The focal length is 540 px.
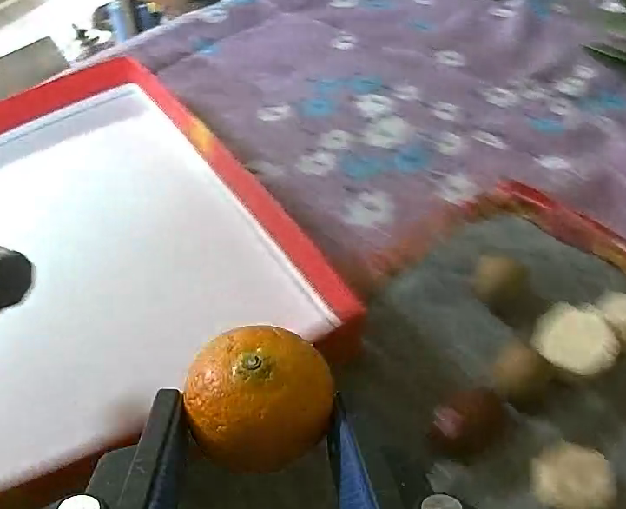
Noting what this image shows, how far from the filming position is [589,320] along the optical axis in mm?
186

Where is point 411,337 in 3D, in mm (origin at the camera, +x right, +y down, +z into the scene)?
(39, 32, 206)

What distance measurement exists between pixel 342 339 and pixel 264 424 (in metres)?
0.081

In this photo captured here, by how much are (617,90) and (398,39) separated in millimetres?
172

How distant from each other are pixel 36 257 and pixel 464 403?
0.202m

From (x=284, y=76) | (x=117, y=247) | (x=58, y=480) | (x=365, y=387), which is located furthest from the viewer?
(x=284, y=76)

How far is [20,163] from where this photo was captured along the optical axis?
0.291 m

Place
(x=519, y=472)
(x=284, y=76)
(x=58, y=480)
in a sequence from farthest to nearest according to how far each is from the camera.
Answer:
(x=284, y=76) → (x=519, y=472) → (x=58, y=480)

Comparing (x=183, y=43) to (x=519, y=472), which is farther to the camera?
(x=183, y=43)

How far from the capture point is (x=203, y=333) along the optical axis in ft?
0.674

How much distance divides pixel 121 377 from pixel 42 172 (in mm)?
159

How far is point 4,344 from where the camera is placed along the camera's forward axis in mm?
199

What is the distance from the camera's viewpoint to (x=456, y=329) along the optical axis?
0.208m

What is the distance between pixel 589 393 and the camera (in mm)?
181

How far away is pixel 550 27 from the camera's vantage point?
0.403m

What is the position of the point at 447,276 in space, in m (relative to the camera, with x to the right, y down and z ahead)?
(0.058, 0.009, 0.224)

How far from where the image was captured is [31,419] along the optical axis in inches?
6.93

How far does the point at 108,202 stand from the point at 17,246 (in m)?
0.053

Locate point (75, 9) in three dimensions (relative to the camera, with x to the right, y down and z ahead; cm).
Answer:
(-124.8, -135.5, 248.4)

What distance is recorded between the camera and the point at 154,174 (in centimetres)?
27.7

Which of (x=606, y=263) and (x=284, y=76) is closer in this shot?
(x=606, y=263)

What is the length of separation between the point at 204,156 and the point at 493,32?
27.3cm

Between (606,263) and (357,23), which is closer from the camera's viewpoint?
(606,263)
